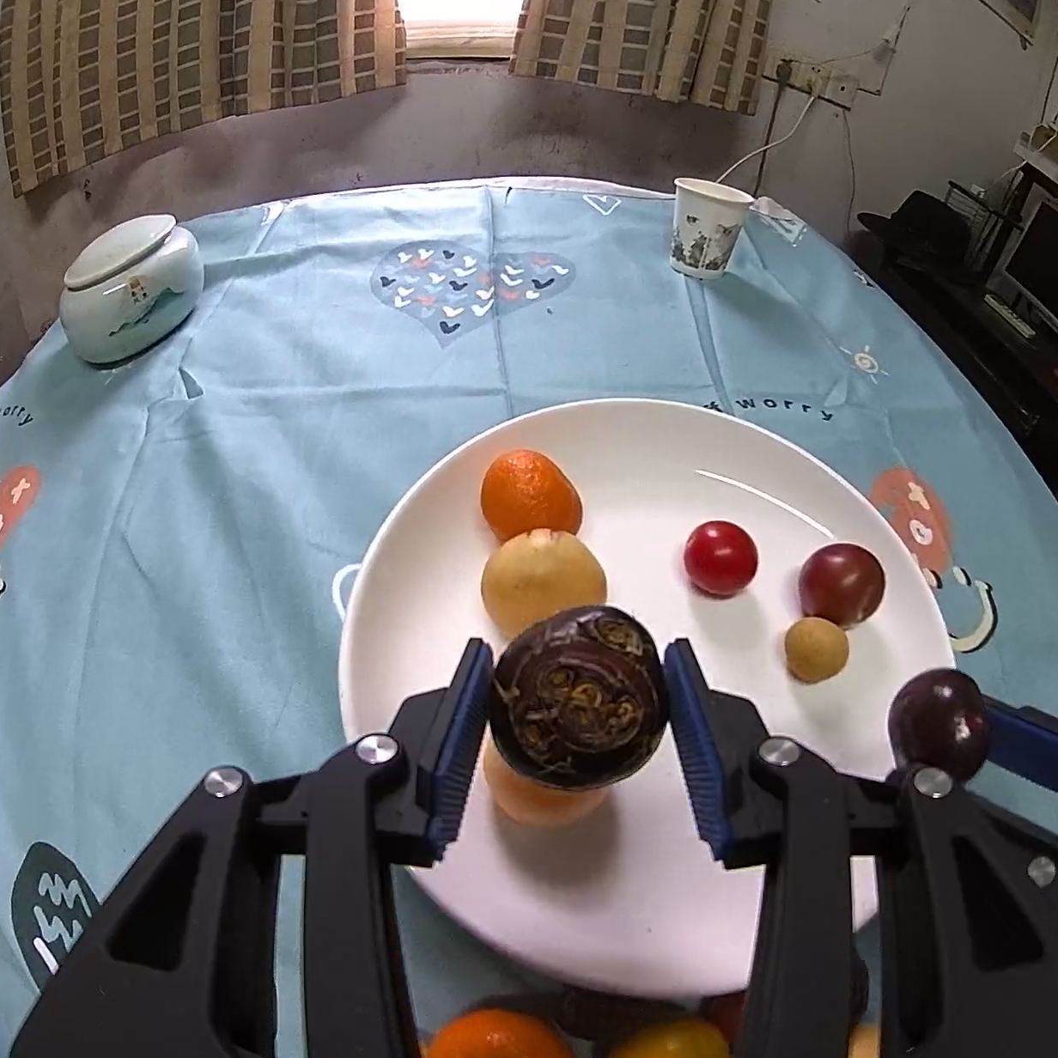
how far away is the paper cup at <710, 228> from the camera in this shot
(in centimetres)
39.7 centimetres

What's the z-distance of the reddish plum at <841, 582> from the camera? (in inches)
8.0 inches

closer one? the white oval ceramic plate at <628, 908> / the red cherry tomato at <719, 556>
The white oval ceramic plate

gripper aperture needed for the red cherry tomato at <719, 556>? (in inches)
1.3 inches

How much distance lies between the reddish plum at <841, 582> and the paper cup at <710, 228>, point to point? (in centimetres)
33.7 centimetres

